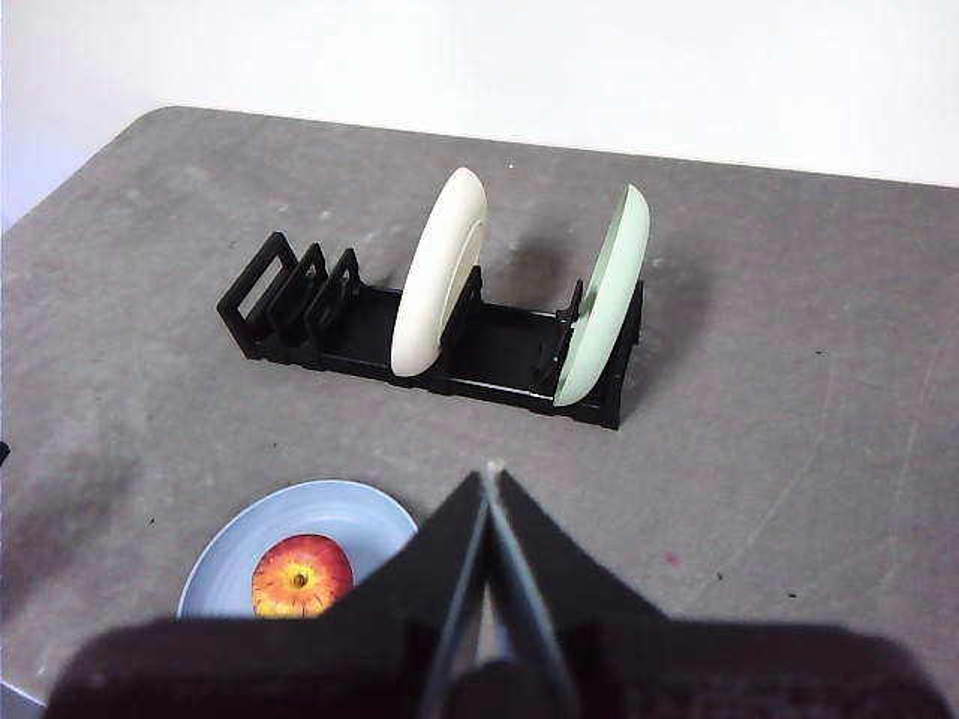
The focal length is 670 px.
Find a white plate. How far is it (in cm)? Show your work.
Position in the image: (438, 294)
Edge pixels: (400, 376), (477, 176)
Size in pixels = sqrt((477 - 400)^2 + (376 - 176)^2) = 214 px
Actual size: about 18.3 cm
Depth = focal length * actual size / size in pixels = 670 * 18.3 / 214 = 57.3 cm
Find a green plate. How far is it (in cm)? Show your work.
Position in the image: (603, 300)
Edge pixels: (566, 405), (645, 200)
Size in pixels = sqrt((645 - 566)^2 + (405 - 200)^2) = 220 px
Actual size: about 17.3 cm
Depth = focal length * actual size / size in pixels = 670 * 17.3 / 220 = 52.7 cm
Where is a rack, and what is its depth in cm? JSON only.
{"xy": [495, 361], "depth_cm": 67.0}
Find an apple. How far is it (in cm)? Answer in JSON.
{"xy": [304, 577], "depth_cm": 50.5}
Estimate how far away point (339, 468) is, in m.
0.623
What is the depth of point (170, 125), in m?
1.041
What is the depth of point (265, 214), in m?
0.870
